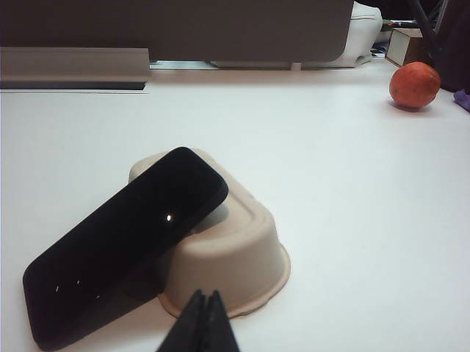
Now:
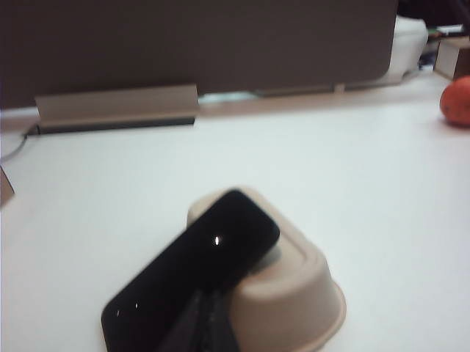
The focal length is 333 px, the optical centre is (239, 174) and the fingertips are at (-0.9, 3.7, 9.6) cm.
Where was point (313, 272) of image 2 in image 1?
[260, 230]
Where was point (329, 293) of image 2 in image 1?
[274, 252]
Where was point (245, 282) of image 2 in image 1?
[187, 239]
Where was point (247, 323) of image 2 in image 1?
[188, 282]
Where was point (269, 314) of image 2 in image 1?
[211, 271]
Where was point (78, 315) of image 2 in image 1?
out of view
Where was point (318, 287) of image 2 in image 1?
[264, 245]
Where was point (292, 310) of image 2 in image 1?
[235, 267]
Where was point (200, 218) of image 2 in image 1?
[142, 174]
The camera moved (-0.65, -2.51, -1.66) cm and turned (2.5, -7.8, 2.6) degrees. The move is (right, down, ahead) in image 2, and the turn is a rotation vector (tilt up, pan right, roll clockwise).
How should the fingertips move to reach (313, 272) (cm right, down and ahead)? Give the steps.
In image 1: (260, 230)
Lens distortion: small
With the camera's turn undone = (260, 230) rotated by (-2.5, 7.8, -2.6) degrees = (310, 244)
Parallax in y = 244 - 272 = -28 px
Pixels from centre = 244 - 174 = 70 px
Depth = (focal length * move down - pixels from centre * move ahead) / parallax = (333 * (-2.51) - 70 * (-1.66)) / (-28) = (-835.83 - (-116.2)) / (-28) = -719.63 / (-28) = 25.7 cm
Right of the camera = (x - centre x) * depth / focal length = (313 - 239) * 25.7 / 333 = 5.7 cm
Down from the camera = (y - centre y) * depth / focal length = (272 - 174) * 25.7 / 333 = 7.6 cm
Offset = (right, down, depth) - fingertips = (5.7, 7.6, 25.7) - (-0.9, 3.7, 9.6) = (6.6, 3.9, 16.1) cm
Between the fingers? no
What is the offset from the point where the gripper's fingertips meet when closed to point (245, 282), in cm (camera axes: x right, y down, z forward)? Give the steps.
In image 1: (187, 239)
Lens distortion: small
With the camera's turn undone = (187, 239) rotated by (-2.5, 7.8, -2.6) degrees = (236, 255)
Parallax in y = 255 - 282 = -27 px
Pixels from centre = 255 - 174 = 81 px
Depth = (focal length * move down - pixels from centre * move ahead) / parallax = (333 * (-2.51) - 81 * (-1.66)) / (-27) = (-835.83 - (-134.46)) / (-27) = -701.37 / (-27) = 26.0 cm
Right of the camera = (x - centre x) * depth / focal length = (245 - 239) * 26.0 / 333 = 0.5 cm
Down from the camera = (y - centre y) * depth / focal length = (282 - 174) * 26.0 / 333 = 8.4 cm
Offset = (right, down, depth) - fingertips = (0.5, 8.4, 26.0) - (-0.9, 3.7, 9.6) = (1.4, 4.7, 16.4) cm
Between the fingers? no
